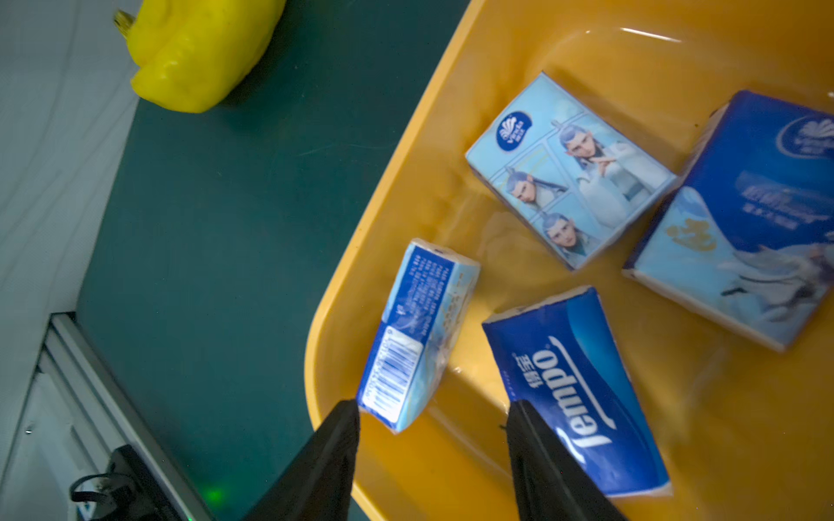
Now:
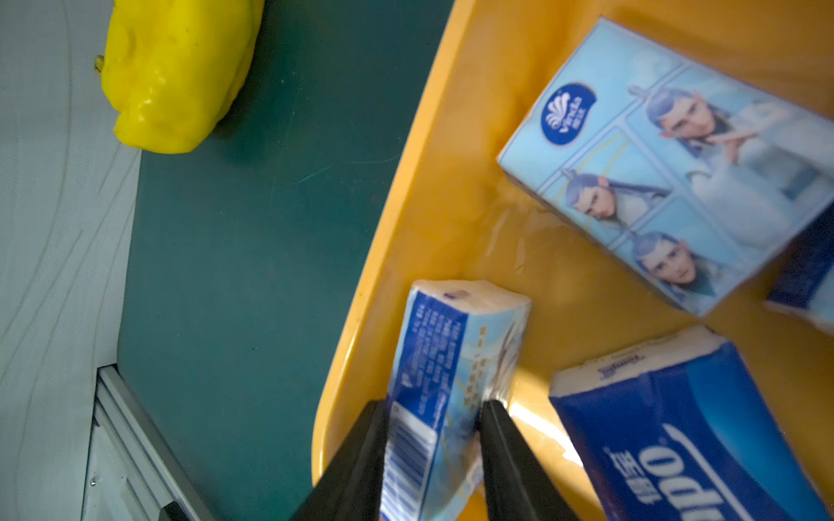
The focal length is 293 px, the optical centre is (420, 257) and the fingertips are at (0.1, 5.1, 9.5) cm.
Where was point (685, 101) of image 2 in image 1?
[581, 134]
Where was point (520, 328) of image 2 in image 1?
[474, 283]
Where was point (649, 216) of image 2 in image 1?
[554, 203]
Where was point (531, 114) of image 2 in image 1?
[491, 127]
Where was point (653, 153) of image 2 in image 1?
[560, 163]
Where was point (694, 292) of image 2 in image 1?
[574, 252]
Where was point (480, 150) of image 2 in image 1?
[454, 147]
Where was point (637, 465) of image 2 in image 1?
[530, 363]
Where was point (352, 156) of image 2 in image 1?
[351, 140]
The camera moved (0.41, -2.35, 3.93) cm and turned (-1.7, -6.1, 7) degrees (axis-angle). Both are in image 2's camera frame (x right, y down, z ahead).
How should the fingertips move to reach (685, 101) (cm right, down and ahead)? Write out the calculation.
Match in image 1: (581, 134)
Lens distortion: small
Corrected for the turn = (581, 134) rotated by (1.7, 6.1, -7) degrees = (608, 93)
Parallax in x = 608 − 685 = -77 px
Pixels from centre = 608 − 420 = 188 px
Depth = (focal length × move right − pixels from centre × move ahead) / parallax = (293 × 0.41 − 188 × 3.93) / (-77) = (120.13 − 738.84) / (-77) = -618.71 / (-77) = 8.0 cm
Right of the camera ≈ 7.3 cm
Down from the camera ≈ -4.0 cm
From the fingertips = (right, down, depth) − fingertips = (7.3, -4.0, 8.0) − (0.1, 5.1, 9.5) = (7.2, -9.1, -1.5) cm
Between the fingers? no
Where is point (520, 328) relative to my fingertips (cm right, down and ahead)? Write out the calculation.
Match in image 1: (474, 283)
Lens distortion: small
Corrected for the turn = (474, 283) rotated by (1.7, 6.1, -7) degrees = (509, 266)
Parallax in y = 266 − 328 = -62 px
Pixels from centre = 266 − 257 = 9 px
Depth = (focal length × move down − pixels from centre × move ahead) / parallax = (293 × (-2.35) − 9 × 3.93) / (-62) = (-688.55 − 35.37) / (-62) = -723.92 / (-62) = 11.7 cm
Right of the camera = (x − centre x) × depth / focal length = (520 − 420) × 11.7 / 293 = 4.0 cm
Down from the camera = (y − centre y) × depth / focal length = (328 − 257) × 11.7 / 293 = 2.8 cm
From the fingertips = (right, down, depth) − fingertips = (4.0, 2.8, 11.7) − (0.1, 5.1, 9.5) = (3.9, -2.3, 2.2) cm
Between the fingers? no
